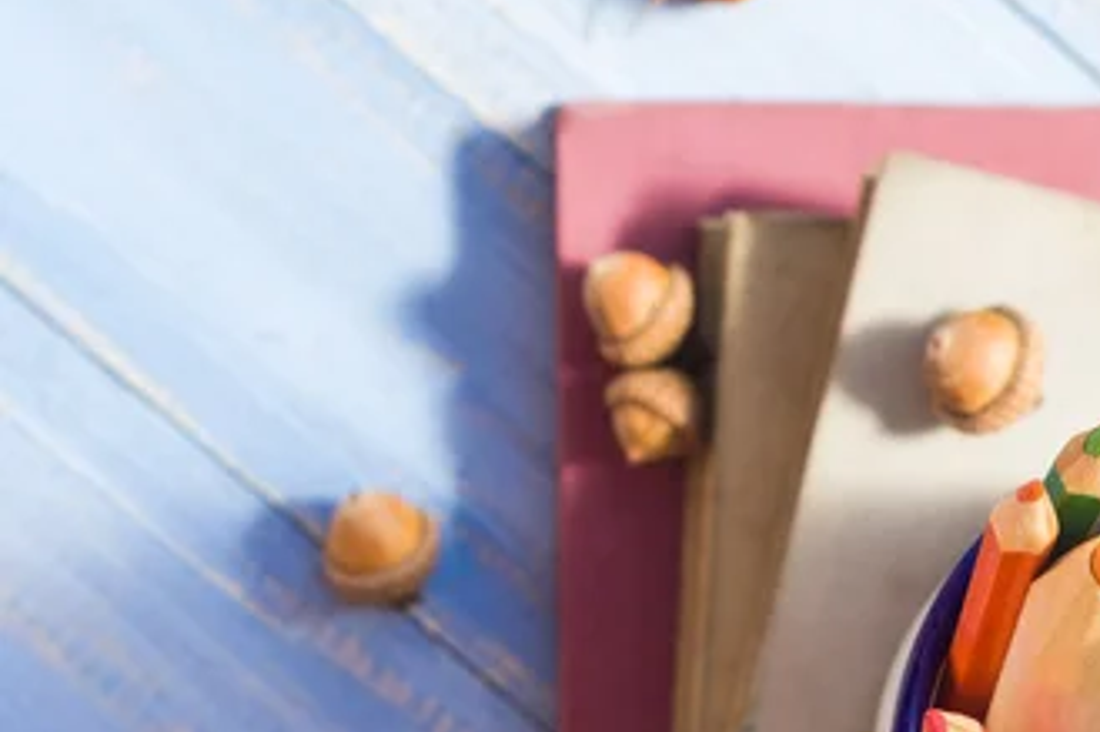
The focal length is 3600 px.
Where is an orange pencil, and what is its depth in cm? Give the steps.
Position in the image: (998, 593)
Edge pixels: (957, 710), (1038, 482)
Span in pixels = sqrt((1038 - 957)**2 + (710 - 482)**2) = 242 px
Actual span ~ 3.0 cm
Depth = focal length * actual span / span in pixels = 3600 * 3.0 / 242 = 44.6 cm
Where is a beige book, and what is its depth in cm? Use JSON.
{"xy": [740, 539], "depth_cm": 57.0}
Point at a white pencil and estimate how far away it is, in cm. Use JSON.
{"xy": [1084, 676], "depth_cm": 43.5}
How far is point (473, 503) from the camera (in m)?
0.597
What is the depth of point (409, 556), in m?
0.581
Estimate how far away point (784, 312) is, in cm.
57.2
